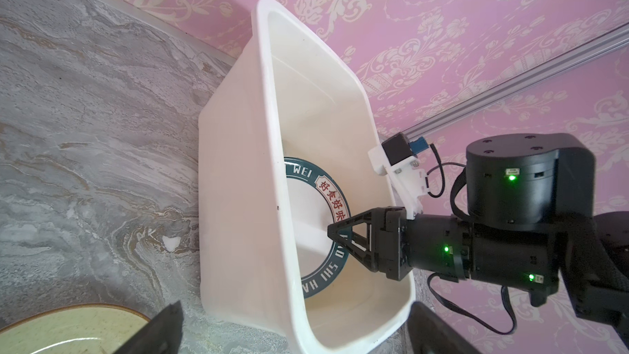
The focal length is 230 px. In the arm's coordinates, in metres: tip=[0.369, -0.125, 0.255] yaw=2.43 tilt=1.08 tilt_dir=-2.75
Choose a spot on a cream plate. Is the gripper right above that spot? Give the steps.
Cream plate: pixel (38, 352)
Spot straight below the gripper: (152, 308)
Error right in the picture ≈ -0.080 m
Error up in the picture ≈ -0.030 m
Picture right, in the arm's axes = (cos(yaw), sin(yaw)) = (cos(2.43), sin(2.43)) = (-0.757, 0.653)
Picture up, in the arm's axes = (-sin(yaw), cos(yaw)) = (-0.653, -0.757)
Move = error right * picture right + error up * picture up = -0.080 * (-0.757, 0.653) + (-0.030) * (-0.653, -0.757) = (0.080, -0.030) m
New position = tip + move = (0.369, -0.125) + (0.080, -0.030) = (0.449, -0.155) m
Distance to move = sqrt(0.080^2 + (-0.030)^2) = 0.085 m
Lined up (within 0.02 m)? 0.085 >= 0.02, so no
